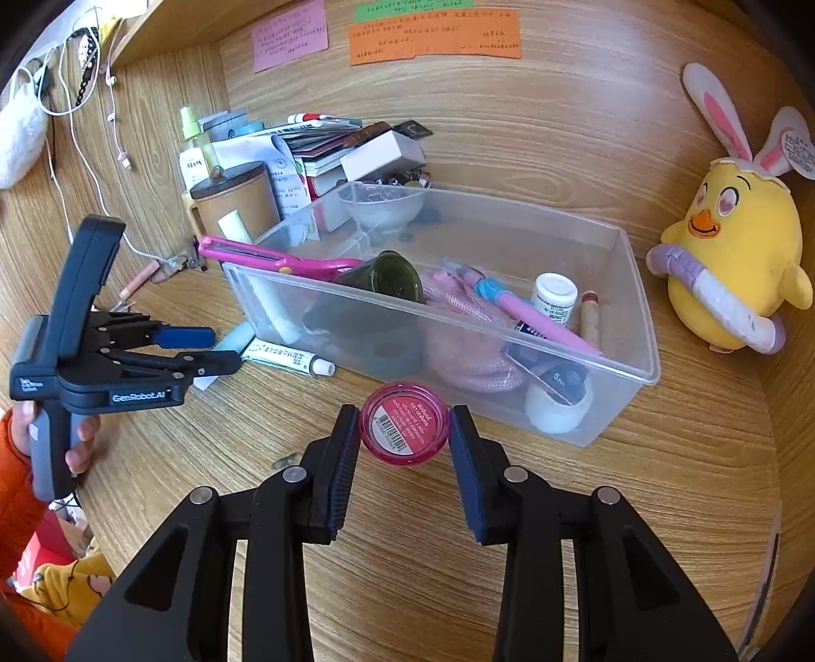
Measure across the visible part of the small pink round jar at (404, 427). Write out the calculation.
Physical size ≈ 3.4 cm
Endpoints: (404, 382), (404, 466)
Apparent size = 466 − 382 = 84 px
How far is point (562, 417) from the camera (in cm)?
14.6
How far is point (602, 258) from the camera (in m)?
0.217
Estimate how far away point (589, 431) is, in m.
0.144
